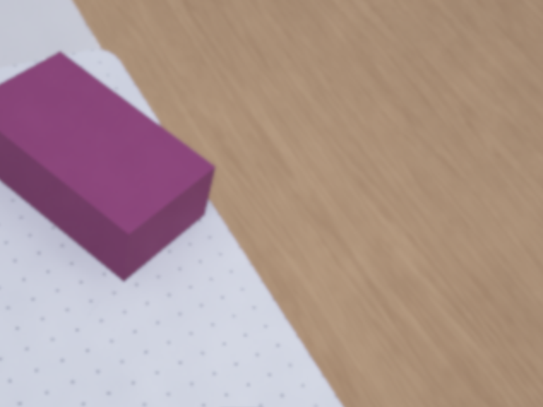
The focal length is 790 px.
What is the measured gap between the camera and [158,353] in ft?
0.979

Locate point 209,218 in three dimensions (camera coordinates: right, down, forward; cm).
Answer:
(-2.7, 0.7, 34.4)

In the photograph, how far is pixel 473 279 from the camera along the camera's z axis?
1.559 metres

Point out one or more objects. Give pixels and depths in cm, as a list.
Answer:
- block (89,163): 30.8 cm

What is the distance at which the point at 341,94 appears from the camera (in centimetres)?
182.9

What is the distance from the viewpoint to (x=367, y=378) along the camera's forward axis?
1.369 meters

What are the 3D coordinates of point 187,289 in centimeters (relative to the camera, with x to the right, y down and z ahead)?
(-3.4, 3.5, 31.9)

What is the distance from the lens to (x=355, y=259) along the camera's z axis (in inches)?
60.32

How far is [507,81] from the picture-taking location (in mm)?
1993

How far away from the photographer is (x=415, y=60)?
77.43 inches

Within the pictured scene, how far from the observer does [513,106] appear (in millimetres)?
1932
